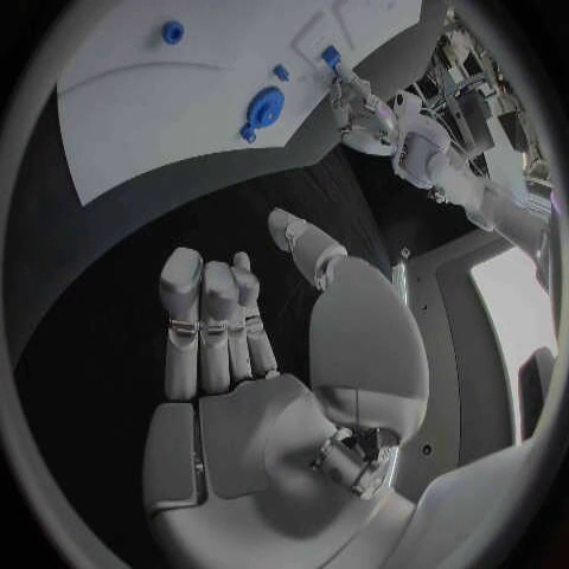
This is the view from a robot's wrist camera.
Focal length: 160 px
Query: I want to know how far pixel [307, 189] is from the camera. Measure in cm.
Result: 116.3
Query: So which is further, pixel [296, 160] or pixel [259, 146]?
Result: pixel [296, 160]
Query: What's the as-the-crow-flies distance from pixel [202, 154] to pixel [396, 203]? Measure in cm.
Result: 328.5
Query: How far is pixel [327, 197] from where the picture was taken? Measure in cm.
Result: 140.0
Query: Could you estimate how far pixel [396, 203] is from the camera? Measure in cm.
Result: 232.8
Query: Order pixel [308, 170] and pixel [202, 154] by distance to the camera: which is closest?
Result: pixel [202, 154]
